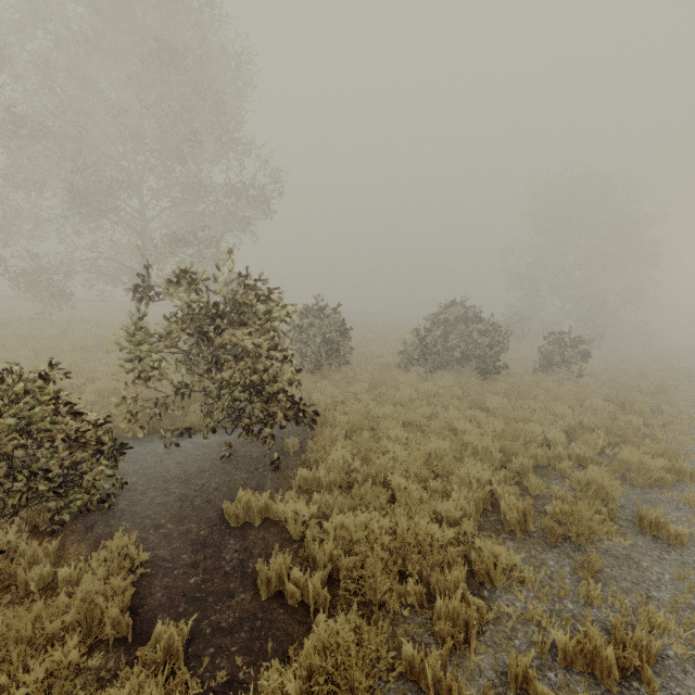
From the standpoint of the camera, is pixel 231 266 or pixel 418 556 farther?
pixel 231 266

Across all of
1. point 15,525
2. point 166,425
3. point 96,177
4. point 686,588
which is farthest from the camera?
point 96,177

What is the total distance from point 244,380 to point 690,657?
239 inches

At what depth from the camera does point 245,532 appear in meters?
4.75

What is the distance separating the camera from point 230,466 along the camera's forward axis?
6.49 metres

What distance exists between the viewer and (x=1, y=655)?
8.51 feet

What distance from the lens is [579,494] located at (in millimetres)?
5734

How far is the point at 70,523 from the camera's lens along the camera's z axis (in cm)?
462

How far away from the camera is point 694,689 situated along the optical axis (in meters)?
3.02

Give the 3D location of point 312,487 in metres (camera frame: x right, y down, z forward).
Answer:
(-0.60, 2.38, 5.93)

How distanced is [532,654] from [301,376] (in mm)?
9973

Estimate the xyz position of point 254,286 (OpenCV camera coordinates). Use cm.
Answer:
(-165, -109, 618)

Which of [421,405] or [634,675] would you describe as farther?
[421,405]

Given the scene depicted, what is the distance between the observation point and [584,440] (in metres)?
8.18

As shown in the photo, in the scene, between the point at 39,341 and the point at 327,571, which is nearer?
the point at 327,571

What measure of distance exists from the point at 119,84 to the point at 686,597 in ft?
91.0

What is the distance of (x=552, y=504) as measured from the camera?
5.48 meters

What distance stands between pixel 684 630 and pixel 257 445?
668 cm

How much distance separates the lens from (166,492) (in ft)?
18.1

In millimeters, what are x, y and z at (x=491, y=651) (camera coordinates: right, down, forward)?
(1328, 2801, 3207)

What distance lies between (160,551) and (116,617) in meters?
1.15

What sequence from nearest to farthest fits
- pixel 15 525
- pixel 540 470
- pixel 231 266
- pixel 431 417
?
pixel 15 525
pixel 231 266
pixel 540 470
pixel 431 417
